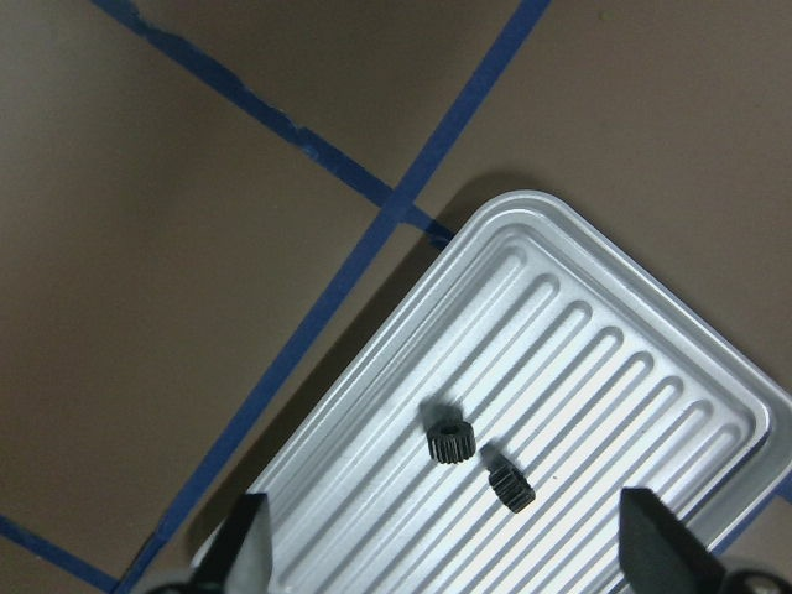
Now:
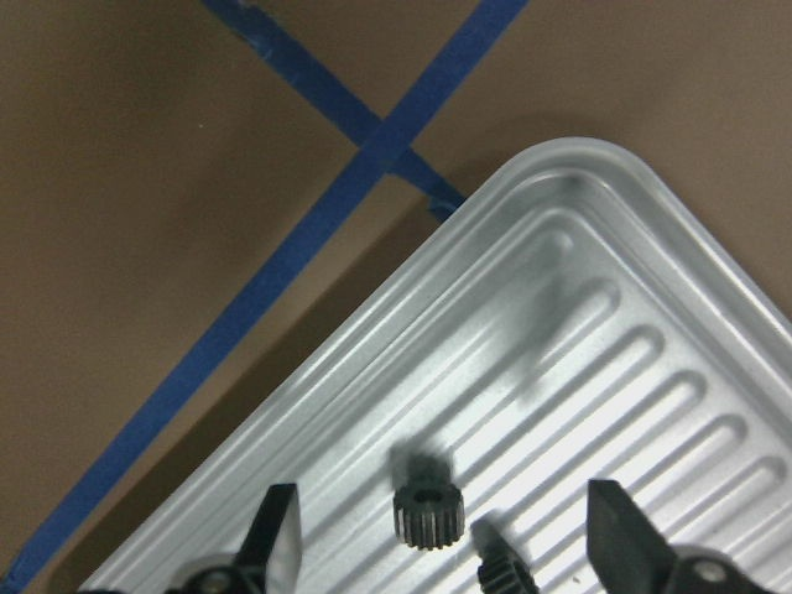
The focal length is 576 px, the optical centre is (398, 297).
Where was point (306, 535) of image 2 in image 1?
[368, 471]
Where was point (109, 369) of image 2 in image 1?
[224, 373]
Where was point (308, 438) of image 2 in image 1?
[365, 403]
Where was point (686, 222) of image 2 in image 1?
[593, 233]
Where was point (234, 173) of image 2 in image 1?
[299, 233]
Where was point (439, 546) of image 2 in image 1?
[461, 460]
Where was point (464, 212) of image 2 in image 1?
[453, 243]
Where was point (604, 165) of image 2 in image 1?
[538, 204]
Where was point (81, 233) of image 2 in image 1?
[199, 283]
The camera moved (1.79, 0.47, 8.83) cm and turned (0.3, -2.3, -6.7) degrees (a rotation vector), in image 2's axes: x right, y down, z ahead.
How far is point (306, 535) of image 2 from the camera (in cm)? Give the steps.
In image 1: (368, 471)
Lens distortion: small
Corrected for the turn = (368, 471) rotated by (-0.3, 2.3, 6.7) degrees = (371, 471)
Shift in x = 371 − 306 = 65 px
Pixels from centre = 371 − 398 = -27 px
Depth = (focal length × move right − pixels from centre × move ahead) / shift = (576 × 1.79 − (-27) × 8.83) / 65 = (1031.04 − (-238.41)) / 65 = 1269.45 / 65 = 19.5 cm
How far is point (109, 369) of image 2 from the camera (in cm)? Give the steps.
In image 1: (224, 373)
Lens distortion: small
Corrected for the turn = (224, 373) rotated by (-0.3, 2.3, 6.7) degrees = (241, 356)
Shift in x = 241 − 109 = 132 px
Pixels from centre = 241 − 398 = -157 px
Depth = (focal length × move right − pixels from centre × move ahead) / shift = (576 × 1.79 − (-157) × 8.83) / 132 = (1031.04 − (-1386.31)) / 132 = 2417.35 / 132 = 18.3 cm
